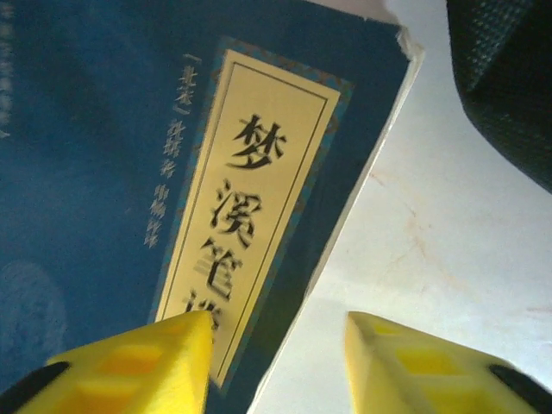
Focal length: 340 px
> How far apart, point to point, are point [197, 198] and point [376, 148], in centimeters? Roughly is fine. Number only.
5
> Please verify whether the lens is less than 17 centimetres from point [376, 148].
Yes
> Could you estimate how far point [211, 399] is from the camera, in centimeters? Roughly is fine. Number only.
13
